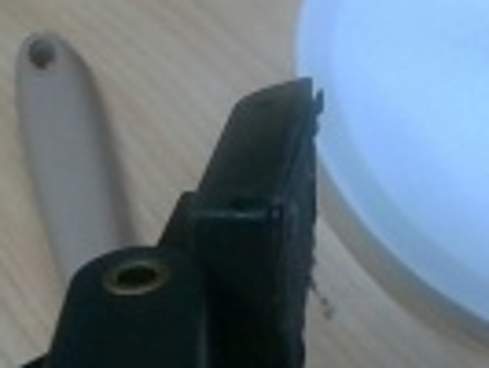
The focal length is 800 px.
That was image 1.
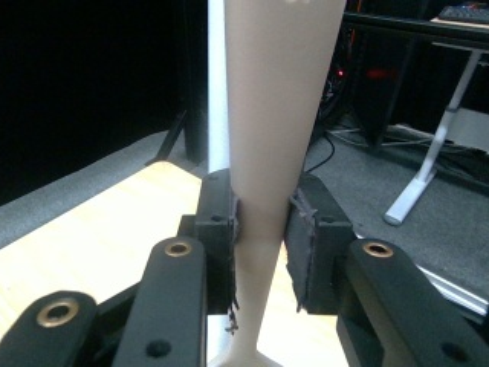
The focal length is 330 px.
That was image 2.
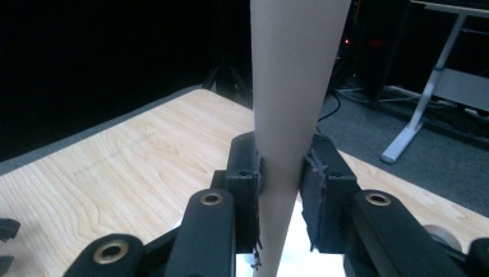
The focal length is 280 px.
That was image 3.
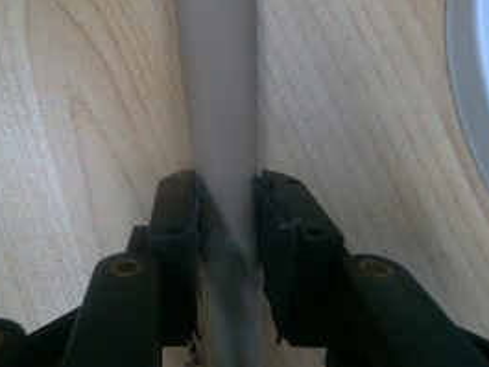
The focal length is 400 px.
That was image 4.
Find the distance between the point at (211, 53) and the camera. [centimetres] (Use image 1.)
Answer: 28.4
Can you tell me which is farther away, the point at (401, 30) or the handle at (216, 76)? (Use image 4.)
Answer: point at (401, 30)
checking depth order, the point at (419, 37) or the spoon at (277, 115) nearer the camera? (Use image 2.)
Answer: spoon at (277, 115)
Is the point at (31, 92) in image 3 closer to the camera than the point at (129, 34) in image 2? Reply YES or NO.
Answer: YES
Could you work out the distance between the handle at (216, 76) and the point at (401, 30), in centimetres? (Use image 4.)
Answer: 7.4
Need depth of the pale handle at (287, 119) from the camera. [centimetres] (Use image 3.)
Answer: 7.7
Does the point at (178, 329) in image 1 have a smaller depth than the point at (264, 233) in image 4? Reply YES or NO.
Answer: YES
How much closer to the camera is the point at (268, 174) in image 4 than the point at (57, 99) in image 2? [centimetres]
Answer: 117.0
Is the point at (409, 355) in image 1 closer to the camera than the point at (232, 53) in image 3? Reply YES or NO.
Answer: YES
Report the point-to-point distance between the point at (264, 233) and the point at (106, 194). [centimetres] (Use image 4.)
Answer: 5.0
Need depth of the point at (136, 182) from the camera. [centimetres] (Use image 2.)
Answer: 61.2
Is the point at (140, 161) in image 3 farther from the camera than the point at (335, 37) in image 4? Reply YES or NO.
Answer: YES
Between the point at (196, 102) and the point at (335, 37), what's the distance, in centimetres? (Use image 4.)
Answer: 6.1
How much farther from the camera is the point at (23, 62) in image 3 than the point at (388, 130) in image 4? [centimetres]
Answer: 95.5
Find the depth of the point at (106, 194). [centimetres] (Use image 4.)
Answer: 11.3
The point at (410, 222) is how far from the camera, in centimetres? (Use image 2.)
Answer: 143.3
